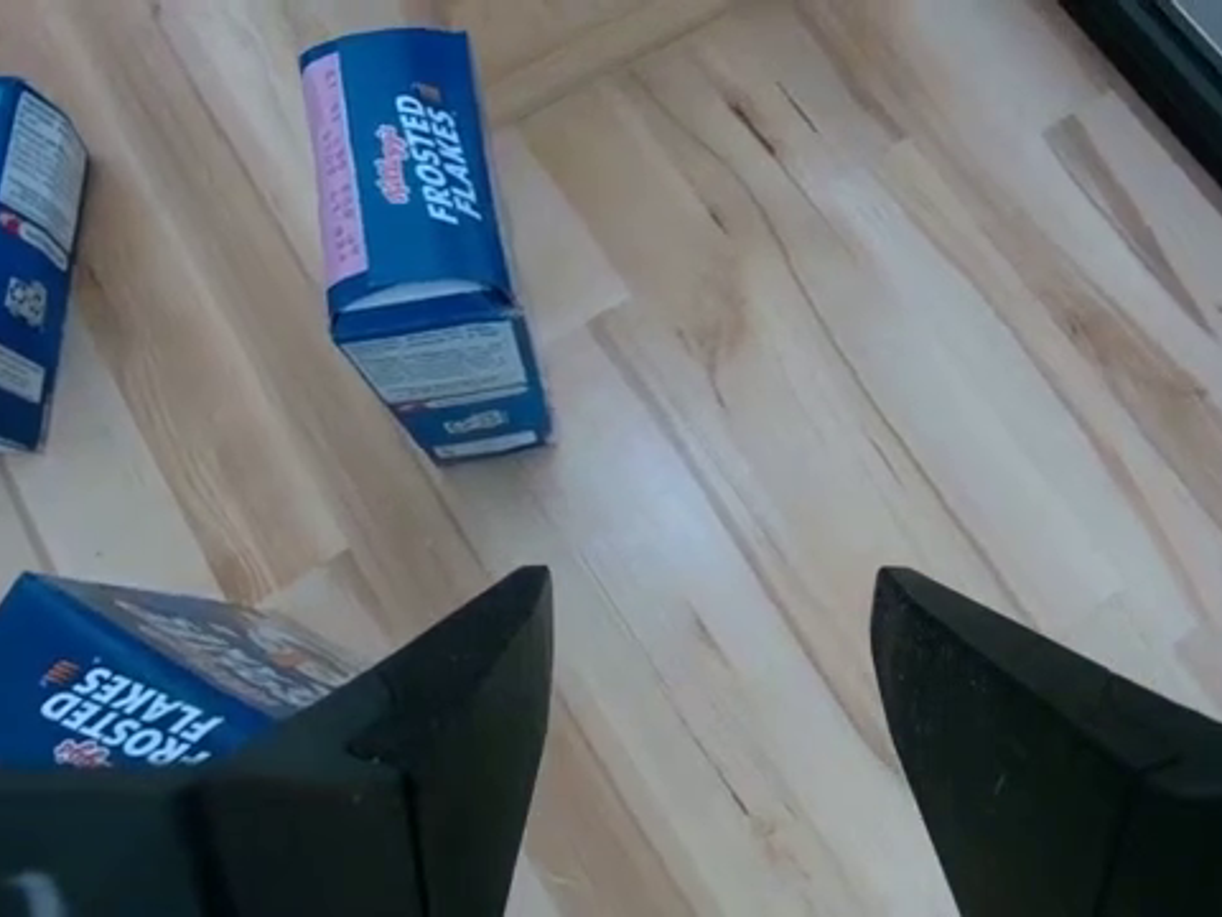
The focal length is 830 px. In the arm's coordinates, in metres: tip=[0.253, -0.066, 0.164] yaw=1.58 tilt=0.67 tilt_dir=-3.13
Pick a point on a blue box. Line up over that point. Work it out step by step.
Blue box: pixel (110, 676)
Spot straight below the gripper: (673, 676)
Gap right in the image ≈ -0.109 m
Gap up in the image ≈ -0.008 m
Image right, in the arm's axes = (cos(yaw), sin(yaw)) = (cos(1.58), sin(1.58)) = (-0.009, 1.000)
Image up, in the arm's axes = (-sin(yaw), cos(yaw)) = (-1.000, -0.009)
Move = gap right · image right + gap up · image up = -0.109 · (-0.009, 1.000) + (-0.008) · (-1.000, -0.009) = (0.009, -0.109) m
Goal = tip + move = (0.253, -0.066) + (0.009, -0.109) = (0.262, -0.175) m
Distance to move = √(0.009² + (-0.109)²) = 0.109 m
Lined up before the move (within 0.02 m)? 0.109 ≥ 0.02, so no
